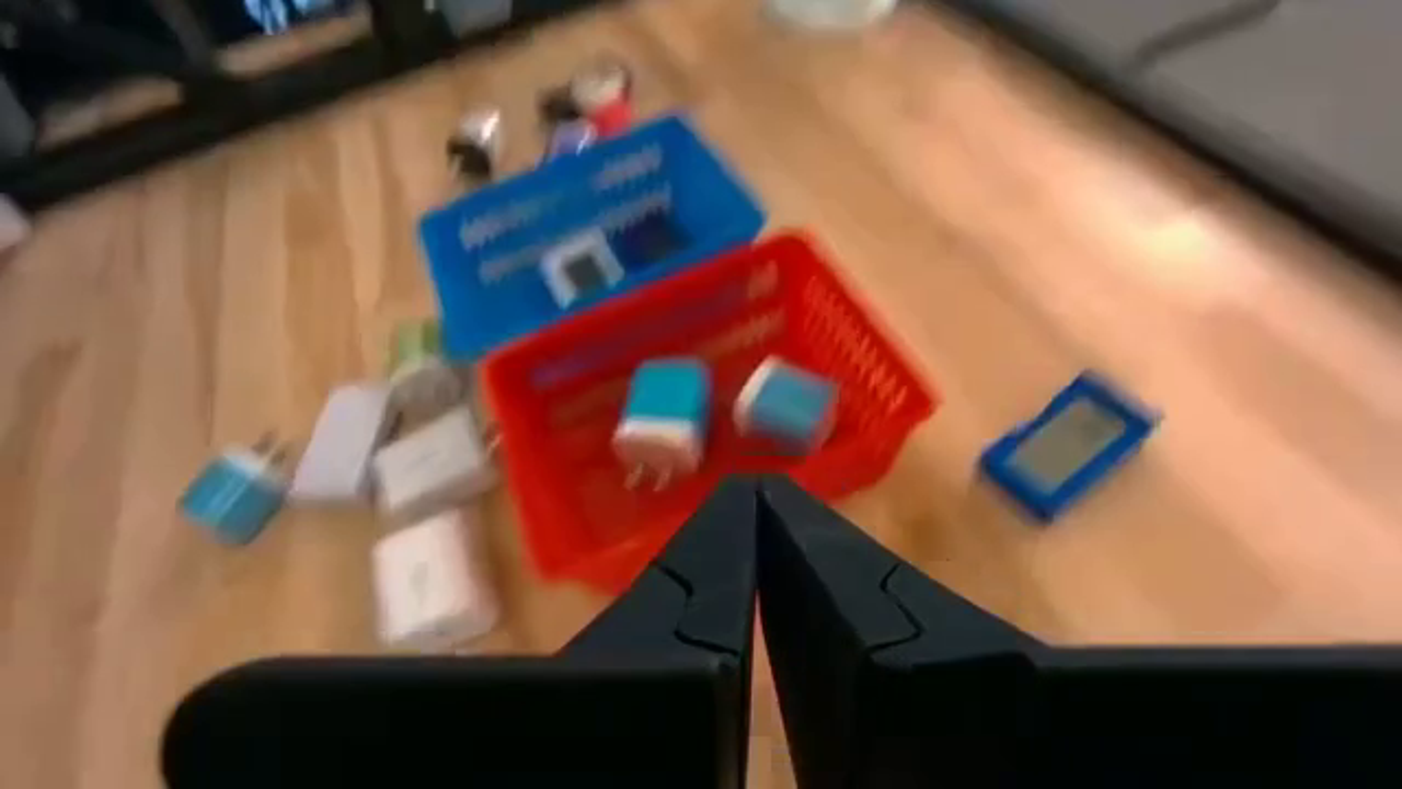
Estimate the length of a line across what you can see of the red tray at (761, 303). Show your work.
Real span ≈ 15.2 cm
Opposite edges: (511, 490), (882, 332)
Apparent span = √((882 − 511)² + (490 − 332)²) = 403 px
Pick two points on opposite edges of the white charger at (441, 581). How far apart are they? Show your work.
Real span ≈ 4.0 cm
Opposite edges: (378, 606), (480, 567)
Apparent span = √((480 − 378)² + (606 − 567)²) = 109 px
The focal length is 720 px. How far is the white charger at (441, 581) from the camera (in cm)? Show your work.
Distance from the camera = focal length × real span ÷ apparent span = 720 × 4.0 ÷ 109 = 26.4 cm
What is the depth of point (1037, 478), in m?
0.273
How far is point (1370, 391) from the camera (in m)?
0.283
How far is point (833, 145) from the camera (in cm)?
43.9
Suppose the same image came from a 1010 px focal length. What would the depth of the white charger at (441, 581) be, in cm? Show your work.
Distance from the camera = focal length × real span ÷ apparent span = 1010 × 4.0 ÷ 109 = 37.1 cm
